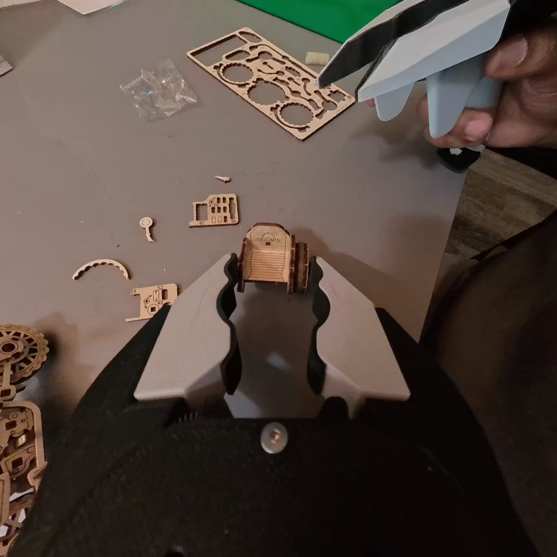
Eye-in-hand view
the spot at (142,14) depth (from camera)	11 inches.
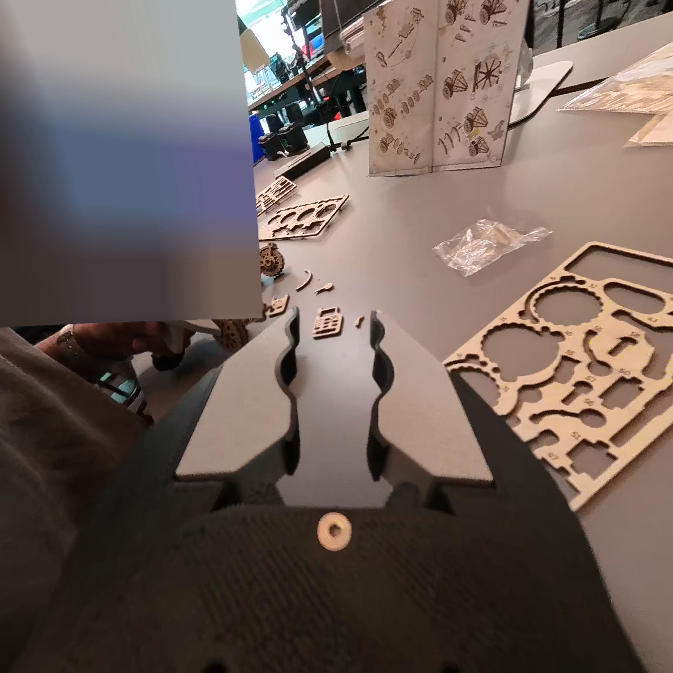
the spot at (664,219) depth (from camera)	7 inches.
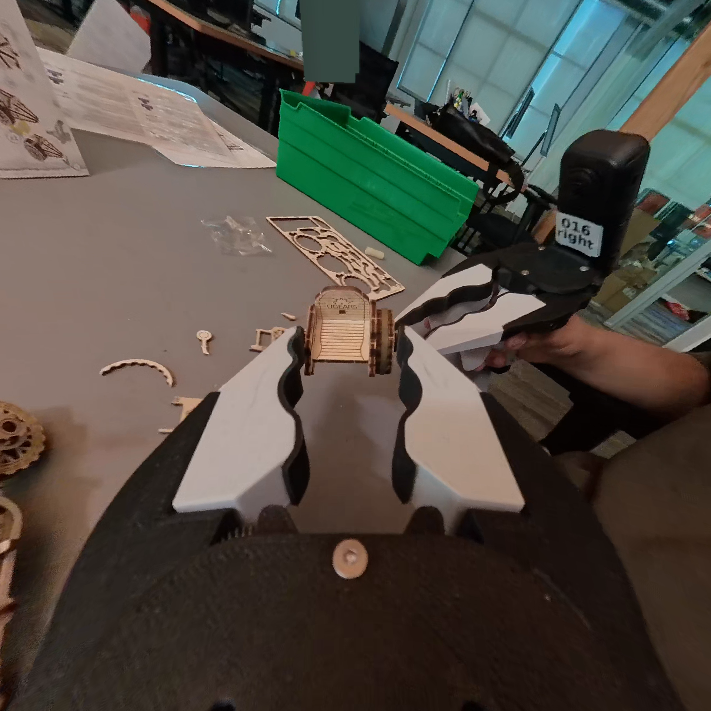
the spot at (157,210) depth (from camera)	11 inches.
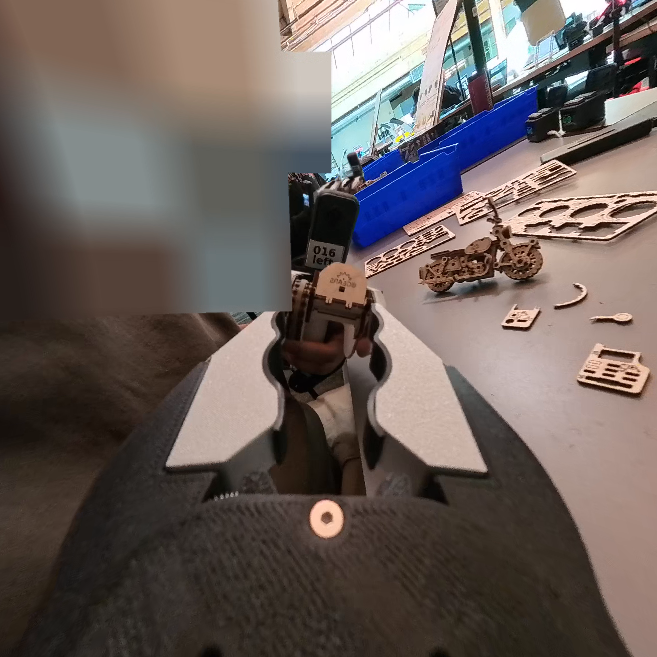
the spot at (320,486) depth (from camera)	10 inches.
